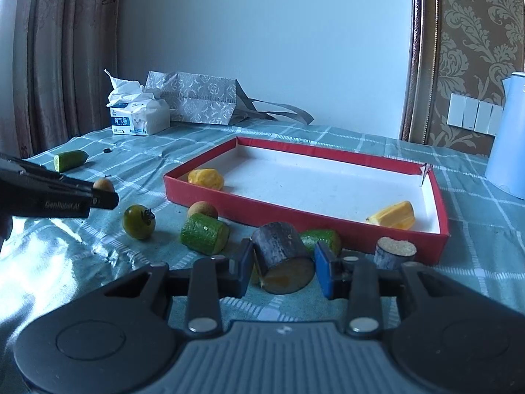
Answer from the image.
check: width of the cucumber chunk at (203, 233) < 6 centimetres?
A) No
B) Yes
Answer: B
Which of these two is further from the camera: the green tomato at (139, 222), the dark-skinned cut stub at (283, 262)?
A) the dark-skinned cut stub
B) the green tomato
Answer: B
